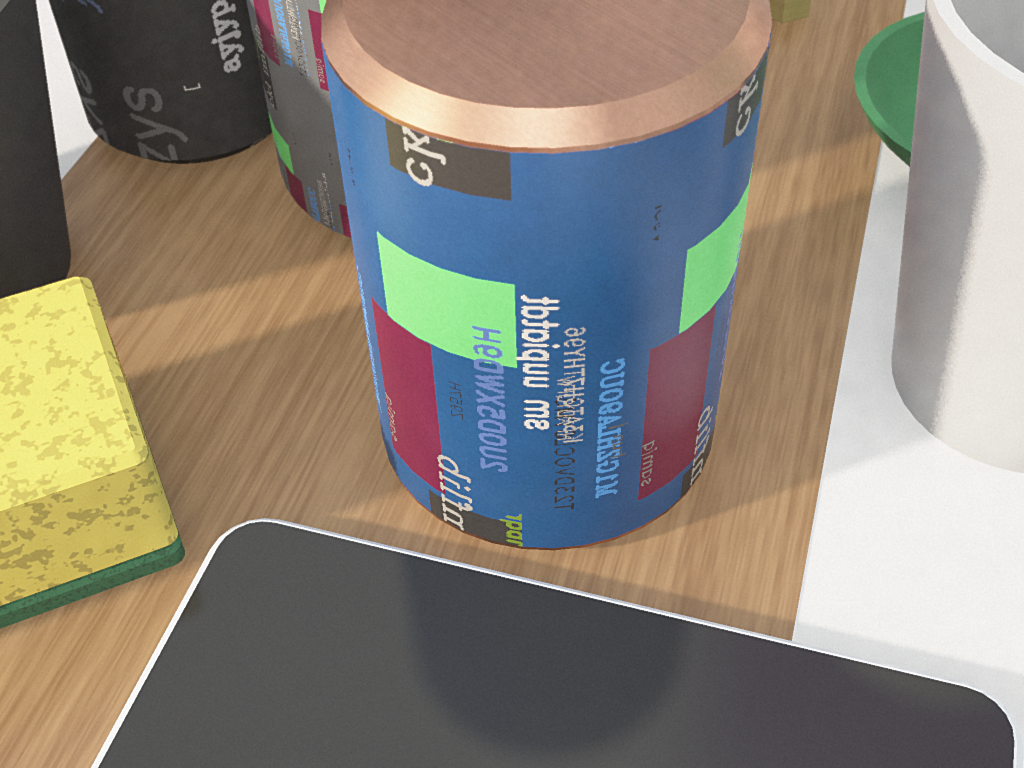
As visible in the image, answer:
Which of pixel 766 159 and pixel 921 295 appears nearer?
pixel 921 295

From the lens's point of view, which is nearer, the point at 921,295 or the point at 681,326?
the point at 681,326

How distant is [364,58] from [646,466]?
0.321 ft

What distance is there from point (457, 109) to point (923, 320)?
0.125m

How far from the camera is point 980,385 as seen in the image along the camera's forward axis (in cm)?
26.4

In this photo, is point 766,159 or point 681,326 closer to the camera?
point 681,326

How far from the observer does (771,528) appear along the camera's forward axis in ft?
0.888

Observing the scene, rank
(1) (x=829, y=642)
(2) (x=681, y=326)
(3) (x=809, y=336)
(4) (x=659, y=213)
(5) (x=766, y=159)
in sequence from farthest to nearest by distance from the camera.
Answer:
(5) (x=766, y=159) → (3) (x=809, y=336) → (1) (x=829, y=642) → (2) (x=681, y=326) → (4) (x=659, y=213)

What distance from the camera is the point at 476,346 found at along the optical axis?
0.222 meters

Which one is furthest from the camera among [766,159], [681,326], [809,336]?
[766,159]

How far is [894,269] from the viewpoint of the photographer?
0.323 m

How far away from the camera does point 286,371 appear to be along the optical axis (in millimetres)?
304

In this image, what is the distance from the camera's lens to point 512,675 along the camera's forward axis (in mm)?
240

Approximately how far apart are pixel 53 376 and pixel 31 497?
2.9cm

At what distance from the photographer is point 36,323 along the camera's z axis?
265 mm

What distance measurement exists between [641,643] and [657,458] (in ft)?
0.117

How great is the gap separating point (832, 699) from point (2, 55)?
0.682ft

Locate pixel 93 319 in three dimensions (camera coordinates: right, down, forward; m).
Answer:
(-0.086, -0.013, 0.266)

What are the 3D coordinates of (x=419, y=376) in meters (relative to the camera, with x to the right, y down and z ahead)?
(-0.017, -0.001, 0.237)

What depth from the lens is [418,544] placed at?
0.270 m

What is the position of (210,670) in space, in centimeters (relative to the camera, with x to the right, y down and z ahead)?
(-5.7, 5.4, 24.2)

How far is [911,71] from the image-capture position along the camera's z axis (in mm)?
362

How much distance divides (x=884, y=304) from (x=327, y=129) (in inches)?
5.55
